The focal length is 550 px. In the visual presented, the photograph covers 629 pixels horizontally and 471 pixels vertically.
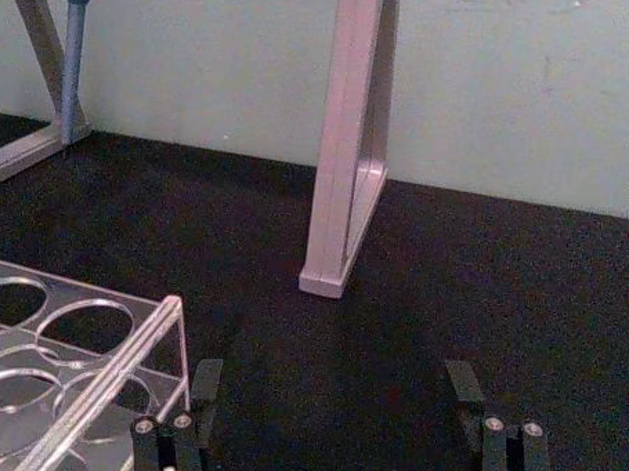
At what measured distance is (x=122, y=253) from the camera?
1.119 ft

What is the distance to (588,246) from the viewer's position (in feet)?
1.261

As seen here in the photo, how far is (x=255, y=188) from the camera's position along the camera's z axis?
42.8 cm

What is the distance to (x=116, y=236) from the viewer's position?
356 mm

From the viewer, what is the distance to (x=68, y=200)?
1.286 feet

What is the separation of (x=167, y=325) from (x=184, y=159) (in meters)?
0.307

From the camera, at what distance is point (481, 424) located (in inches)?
5.63

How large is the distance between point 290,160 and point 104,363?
34.0cm

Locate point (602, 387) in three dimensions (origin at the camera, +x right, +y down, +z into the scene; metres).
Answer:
(0.142, 0.075, 0.273)

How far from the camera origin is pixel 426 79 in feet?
1.358

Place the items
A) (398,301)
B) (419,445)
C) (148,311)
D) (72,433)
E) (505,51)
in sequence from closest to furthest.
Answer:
(72,433) → (148,311) → (419,445) → (398,301) → (505,51)

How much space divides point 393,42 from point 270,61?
0.125 m

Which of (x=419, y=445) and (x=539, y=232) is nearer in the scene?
(x=419, y=445)

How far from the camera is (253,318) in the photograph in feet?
0.982

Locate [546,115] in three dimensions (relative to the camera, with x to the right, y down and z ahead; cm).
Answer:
(17.5, -9.1, 40.5)

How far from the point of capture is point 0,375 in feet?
0.535

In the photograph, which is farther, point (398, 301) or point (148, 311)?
point (398, 301)

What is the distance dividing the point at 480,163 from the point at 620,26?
5.31 inches

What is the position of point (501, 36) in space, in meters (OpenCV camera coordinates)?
(0.135, -0.144, 0.386)

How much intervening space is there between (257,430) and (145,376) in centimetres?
6.1

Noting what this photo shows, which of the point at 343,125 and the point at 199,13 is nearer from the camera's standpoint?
the point at 343,125

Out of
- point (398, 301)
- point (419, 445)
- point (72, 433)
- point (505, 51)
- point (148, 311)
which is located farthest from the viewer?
point (505, 51)

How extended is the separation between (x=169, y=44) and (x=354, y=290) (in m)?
0.278
